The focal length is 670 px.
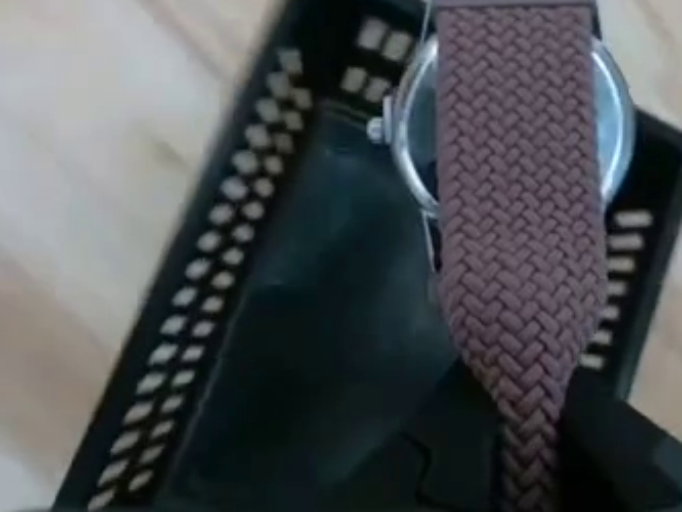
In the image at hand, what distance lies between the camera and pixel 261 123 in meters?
0.161

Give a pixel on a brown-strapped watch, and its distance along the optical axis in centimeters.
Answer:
[508, 199], 8.7 centimeters

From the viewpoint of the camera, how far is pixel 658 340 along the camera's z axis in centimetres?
21.2

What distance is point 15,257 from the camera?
0.647 ft

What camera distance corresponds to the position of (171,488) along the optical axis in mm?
190

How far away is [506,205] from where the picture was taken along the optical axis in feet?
0.286

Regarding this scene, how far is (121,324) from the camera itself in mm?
198

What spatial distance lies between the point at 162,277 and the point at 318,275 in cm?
6.1

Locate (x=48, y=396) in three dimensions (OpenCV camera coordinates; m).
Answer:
(-0.078, 0.038, 0.194)

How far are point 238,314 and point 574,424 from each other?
13.5 cm

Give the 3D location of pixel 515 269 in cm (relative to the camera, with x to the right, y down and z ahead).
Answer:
(2.3, 0.2, 8.5)

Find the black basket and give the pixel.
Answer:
[265,302]

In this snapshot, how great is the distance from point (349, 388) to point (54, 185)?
0.329 ft

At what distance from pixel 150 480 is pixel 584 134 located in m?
0.144

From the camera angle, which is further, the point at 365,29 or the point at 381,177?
the point at 381,177

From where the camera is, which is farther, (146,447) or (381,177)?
(381,177)

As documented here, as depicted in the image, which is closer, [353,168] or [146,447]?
[146,447]

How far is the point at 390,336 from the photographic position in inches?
7.90

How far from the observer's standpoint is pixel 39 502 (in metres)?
0.192
